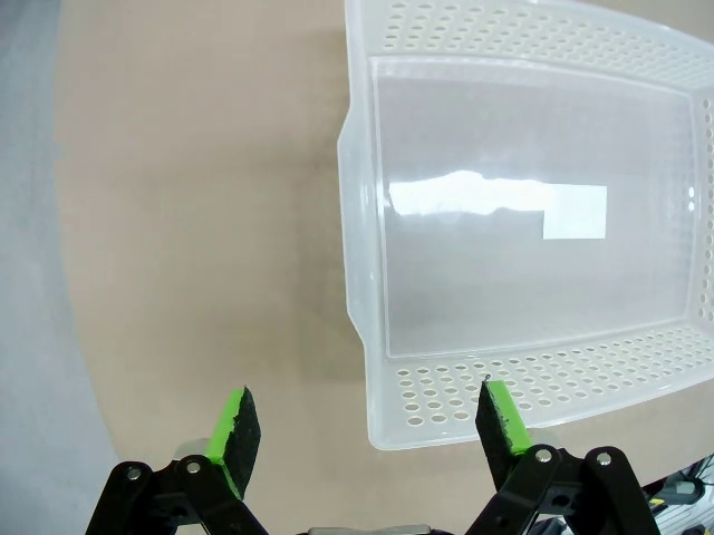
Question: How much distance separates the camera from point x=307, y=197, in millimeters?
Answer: 230 mm

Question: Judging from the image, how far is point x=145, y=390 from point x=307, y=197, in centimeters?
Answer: 17.9 cm

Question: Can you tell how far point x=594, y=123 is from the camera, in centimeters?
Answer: 22.1 cm

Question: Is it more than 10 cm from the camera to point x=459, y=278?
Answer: Yep

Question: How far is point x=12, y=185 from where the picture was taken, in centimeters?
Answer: 22.1 cm

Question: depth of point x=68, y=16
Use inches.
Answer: 7.7 in

